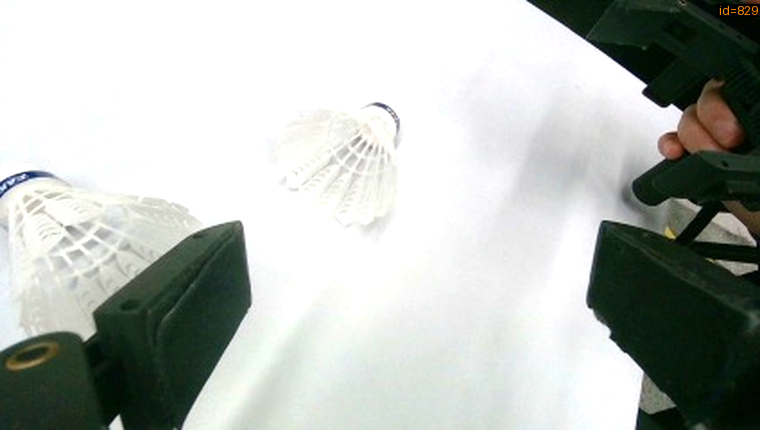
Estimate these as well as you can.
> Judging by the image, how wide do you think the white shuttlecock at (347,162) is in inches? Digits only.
2.8
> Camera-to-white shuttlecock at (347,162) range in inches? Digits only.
9.1
